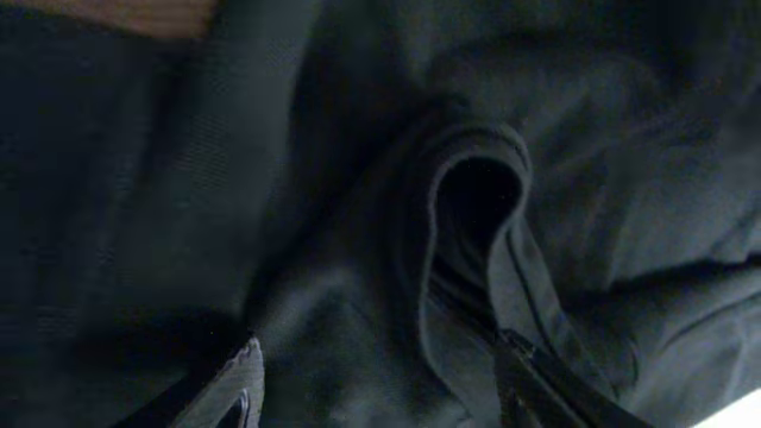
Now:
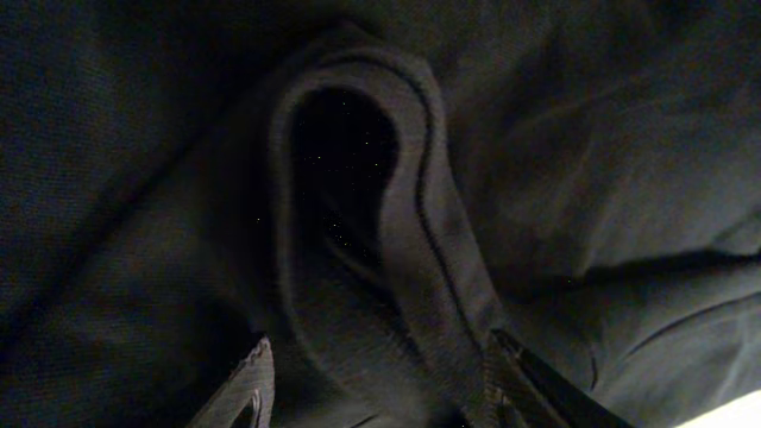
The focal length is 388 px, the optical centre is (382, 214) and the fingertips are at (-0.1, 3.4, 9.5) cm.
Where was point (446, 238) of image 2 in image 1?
[525, 262]
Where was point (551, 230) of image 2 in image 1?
[583, 250]
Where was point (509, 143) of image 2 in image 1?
[550, 180]
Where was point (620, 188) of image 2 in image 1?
[632, 212]
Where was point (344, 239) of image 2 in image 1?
[438, 264]
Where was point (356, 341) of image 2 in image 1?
[462, 351]
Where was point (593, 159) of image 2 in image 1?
[612, 190]
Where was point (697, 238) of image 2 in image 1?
[695, 250]
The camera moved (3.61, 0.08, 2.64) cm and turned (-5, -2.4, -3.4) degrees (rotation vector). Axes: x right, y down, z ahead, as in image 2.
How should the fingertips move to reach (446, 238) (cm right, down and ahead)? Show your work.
Same point in image 1: (525, 262)
Lens distortion: small
With the camera's turn undone = (525, 262) rotated by (5, 2.4, 3.4) degrees = (540, 237)
Parallax in x = 540 - 446 = 94 px
Pixels from centre = 540 - 382 = 158 px
Depth = (focal length * move right - pixels from centre * move ahead) / parallax = (388 * 3.61 - 158 * 2.64) / 94 = (1400.68 - 417.12) / 94 = 983.56 / 94 = 10.5 cm
Right of the camera = (x - centre x) * depth / focal length = (446 - 382) * 10.5 / 388 = 1.7 cm
Down from the camera = (y - centre y) * depth / focal length = (238 - 214) * 10.5 / 388 = 0.6 cm
Offset = (right, down, depth) - fingertips = (1.7, 0.6, 10.5) - (-0.1, 3.4, 9.5) = (1.8, -2.8, 1.0) cm
Is that point where the fingertips would close? no
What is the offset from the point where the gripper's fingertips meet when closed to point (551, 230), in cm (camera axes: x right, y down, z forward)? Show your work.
Same point in image 1: (583, 250)
Lens distortion: small
With the camera's turn undone = (583, 250) rotated by (5, 2.4, 3.4) degrees = (601, 229)
Parallax in x = 601 - 551 = 50 px
Pixels from centre = 601 - 382 = 219 px
Depth = (focal length * move right - pixels from centre * move ahead) / parallax = (388 * 3.61 - 219 * 2.64) / 50 = (1400.68 - 578.16) / 50 = 822.52 / 50 = 16.5 cm
Right of the camera = (x - centre x) * depth / focal length = (551 - 382) * 16.5 / 388 = 7.2 cm
Down from the camera = (y - centre y) * depth / focal length = (230 - 214) * 16.5 / 388 = 0.7 cm
Offset = (right, down, depth) - fingertips = (7.2, 0.7, 16.5) - (-0.1, 3.4, 9.5) = (7.3, -2.7, 7.0) cm
Is that point where the fingertips would close? no
